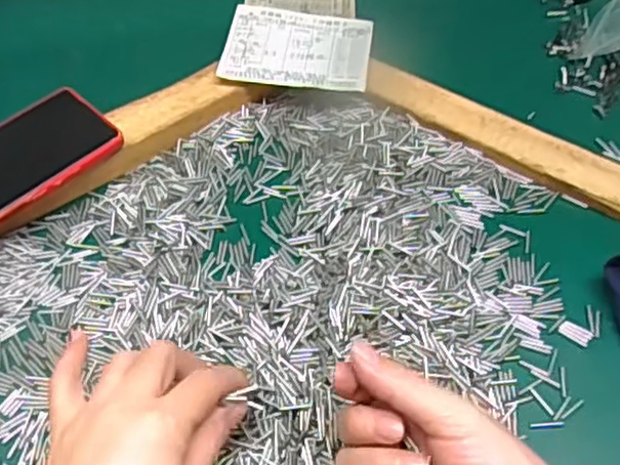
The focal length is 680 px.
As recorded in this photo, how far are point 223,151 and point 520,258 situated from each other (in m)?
0.214

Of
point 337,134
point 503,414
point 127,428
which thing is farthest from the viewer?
point 337,134

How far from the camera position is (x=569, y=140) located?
507 mm

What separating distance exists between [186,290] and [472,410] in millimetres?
195

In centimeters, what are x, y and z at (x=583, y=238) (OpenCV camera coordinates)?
(17.5, 0.4, 45.5)

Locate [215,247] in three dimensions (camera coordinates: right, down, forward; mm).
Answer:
(-62, 10, 445)

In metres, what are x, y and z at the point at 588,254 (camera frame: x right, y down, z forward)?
(0.174, 0.014, 0.446)

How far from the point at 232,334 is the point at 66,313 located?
10.5 centimetres

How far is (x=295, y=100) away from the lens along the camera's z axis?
1.722 ft

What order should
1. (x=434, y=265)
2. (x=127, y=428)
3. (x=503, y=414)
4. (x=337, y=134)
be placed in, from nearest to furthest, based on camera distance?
(x=127, y=428) < (x=503, y=414) < (x=434, y=265) < (x=337, y=134)

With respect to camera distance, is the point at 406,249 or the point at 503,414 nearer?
the point at 503,414

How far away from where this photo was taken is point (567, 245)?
1.483 ft

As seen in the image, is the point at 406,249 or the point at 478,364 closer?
the point at 478,364

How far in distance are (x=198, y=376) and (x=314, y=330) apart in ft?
0.314

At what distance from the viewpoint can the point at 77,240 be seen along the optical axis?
1.461 ft

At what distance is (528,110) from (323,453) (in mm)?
305

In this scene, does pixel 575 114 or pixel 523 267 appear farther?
pixel 575 114

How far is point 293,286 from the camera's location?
0.420m

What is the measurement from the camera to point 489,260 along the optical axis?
1.456 feet

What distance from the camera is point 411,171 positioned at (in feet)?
1.580

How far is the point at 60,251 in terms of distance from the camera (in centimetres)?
43.9

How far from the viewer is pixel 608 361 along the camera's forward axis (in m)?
0.405

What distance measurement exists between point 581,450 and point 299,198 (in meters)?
0.225
